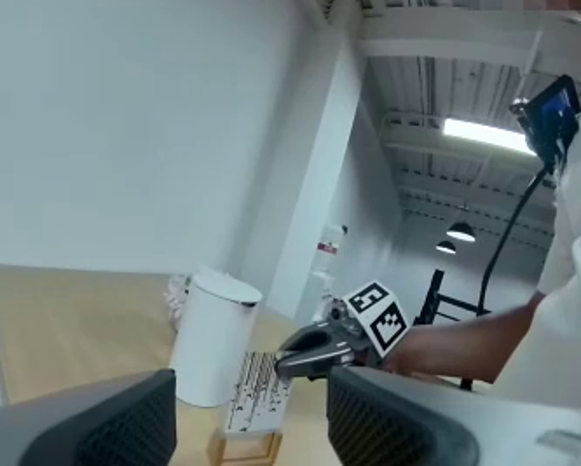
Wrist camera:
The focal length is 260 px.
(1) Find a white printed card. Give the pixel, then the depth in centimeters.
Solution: (253, 388), 32.8 cm
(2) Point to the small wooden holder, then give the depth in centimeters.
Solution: (246, 447), 33.5 cm
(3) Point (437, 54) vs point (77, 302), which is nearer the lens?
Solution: point (77, 302)
